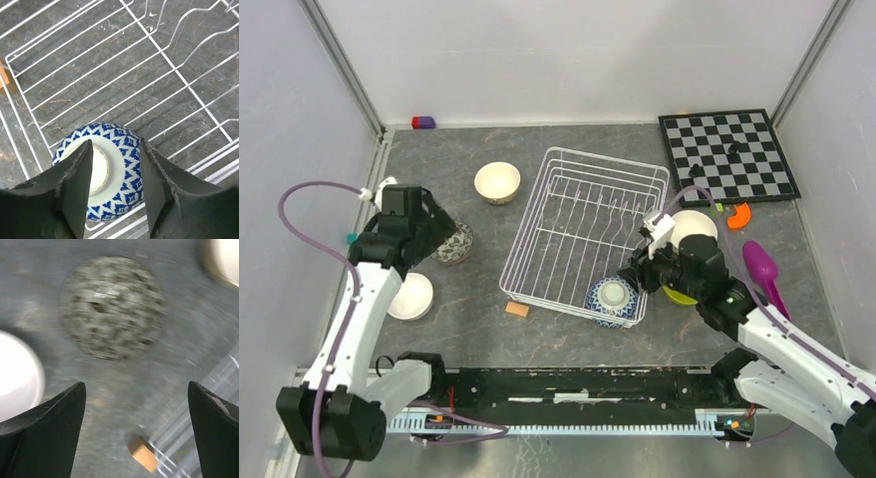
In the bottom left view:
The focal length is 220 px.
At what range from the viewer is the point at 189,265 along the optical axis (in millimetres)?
315

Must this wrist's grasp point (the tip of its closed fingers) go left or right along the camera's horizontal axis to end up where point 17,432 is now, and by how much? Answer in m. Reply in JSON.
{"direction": "left", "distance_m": 0.044}

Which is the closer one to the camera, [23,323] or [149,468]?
[23,323]

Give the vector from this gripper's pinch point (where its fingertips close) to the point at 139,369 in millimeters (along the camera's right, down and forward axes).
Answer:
(19, -2, 177)

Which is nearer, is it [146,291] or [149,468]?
[146,291]

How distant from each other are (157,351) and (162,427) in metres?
0.130

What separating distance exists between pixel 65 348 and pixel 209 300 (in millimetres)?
235

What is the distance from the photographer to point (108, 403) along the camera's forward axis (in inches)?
12.71

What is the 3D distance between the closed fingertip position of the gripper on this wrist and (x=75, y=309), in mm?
152

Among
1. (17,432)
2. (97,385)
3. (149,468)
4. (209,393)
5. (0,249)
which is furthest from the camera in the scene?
(149,468)

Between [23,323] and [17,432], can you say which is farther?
[23,323]

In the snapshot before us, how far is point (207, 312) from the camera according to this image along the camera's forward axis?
13.26 inches

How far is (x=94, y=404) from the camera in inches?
12.50

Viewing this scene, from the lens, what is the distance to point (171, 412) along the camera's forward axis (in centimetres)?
35.4

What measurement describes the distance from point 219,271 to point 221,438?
0.811 ft

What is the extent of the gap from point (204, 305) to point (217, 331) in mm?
51

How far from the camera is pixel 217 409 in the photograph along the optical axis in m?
0.091

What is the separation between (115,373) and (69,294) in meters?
0.128

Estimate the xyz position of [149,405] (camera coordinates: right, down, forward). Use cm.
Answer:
(4.9, 7.6, 34.1)

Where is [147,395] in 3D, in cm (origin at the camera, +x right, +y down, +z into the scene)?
(4.5, 5.8, 33.7)

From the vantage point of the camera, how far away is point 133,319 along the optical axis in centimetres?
29.1

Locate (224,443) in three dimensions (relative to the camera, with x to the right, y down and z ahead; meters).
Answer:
(0.042, 0.034, 0.082)

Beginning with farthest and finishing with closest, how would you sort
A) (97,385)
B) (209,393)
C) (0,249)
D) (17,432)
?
1. (97,385)
2. (0,249)
3. (209,393)
4. (17,432)

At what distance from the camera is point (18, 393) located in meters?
0.273

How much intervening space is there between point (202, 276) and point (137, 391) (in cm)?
20.6

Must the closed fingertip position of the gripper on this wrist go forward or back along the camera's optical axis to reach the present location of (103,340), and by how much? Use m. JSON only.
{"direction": "forward", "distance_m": 0.134}

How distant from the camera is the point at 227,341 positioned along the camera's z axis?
0.358m
